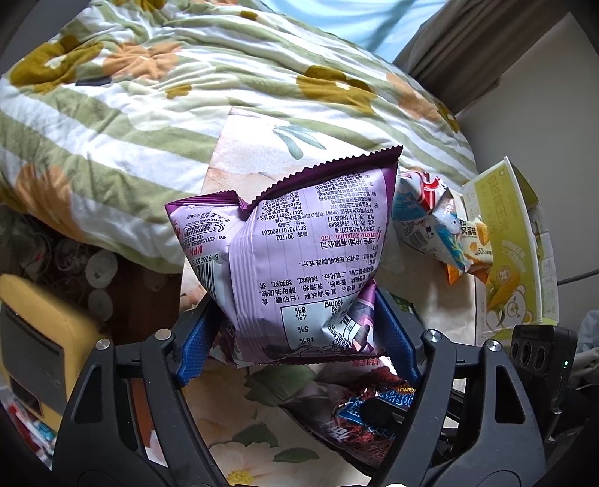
[request] What depth does the camera see the point at <424, 262> at, in inches?
[reply] 10 in
[request] Please give distance of the point at <424, 262> from the point at <312, 202>. In inches, please.
[reply] 9 in
[request] depth from camera for the point at <154, 176>
In inches, please.
[reply] 14 in
[request] Distance of the point at <312, 202> from the lens, in inches?
[reply] 3 in
[request] which one is more distant the point at <462, 146> or the point at <306, 159>
[reply] The point at <462, 146>
[request] What's the z-distance of the point at <496, 229> from the camera, in inches?
[reply] 11 in
[request] What distance separates the point at <302, 42> from the camera, in inches?
[reply] 25 in
